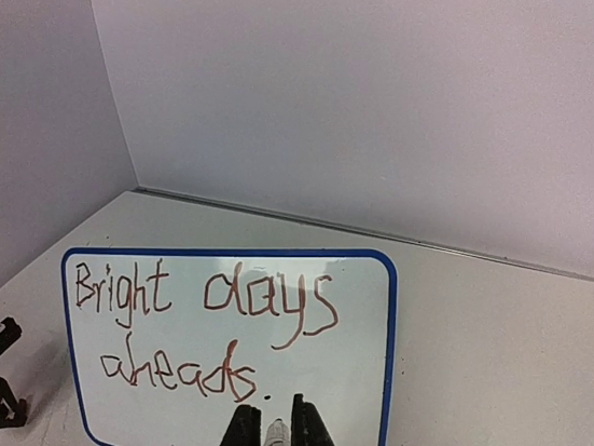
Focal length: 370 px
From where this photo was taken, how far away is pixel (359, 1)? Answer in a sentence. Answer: The z-distance from the camera to pixel (359, 1) is 44.7 cm.
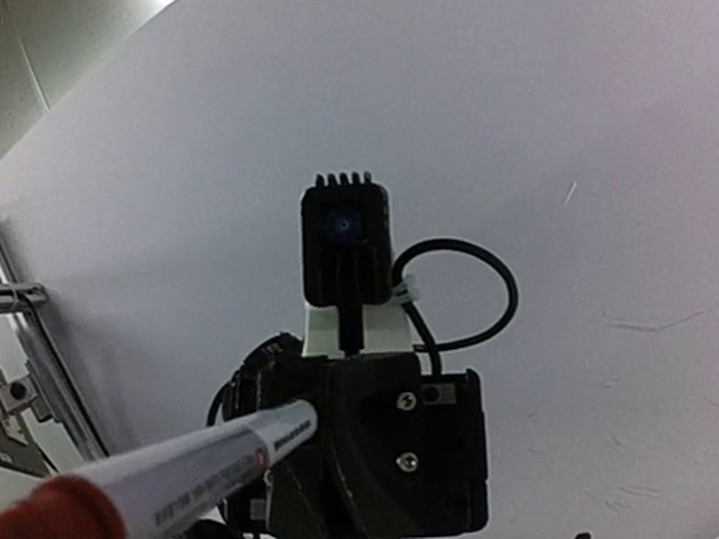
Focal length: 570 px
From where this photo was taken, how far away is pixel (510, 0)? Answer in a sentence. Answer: The z-distance from the camera to pixel (510, 0) is 63.5 cm.
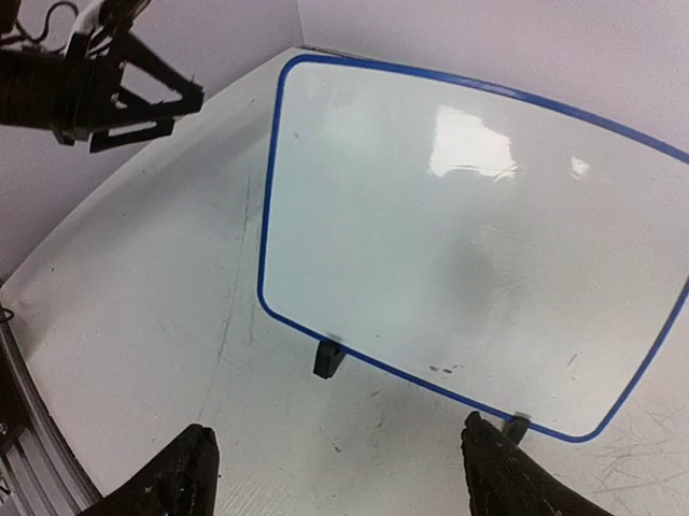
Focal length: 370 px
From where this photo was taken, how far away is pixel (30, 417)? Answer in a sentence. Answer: The z-distance from the camera to pixel (30, 417) is 28.2 cm.
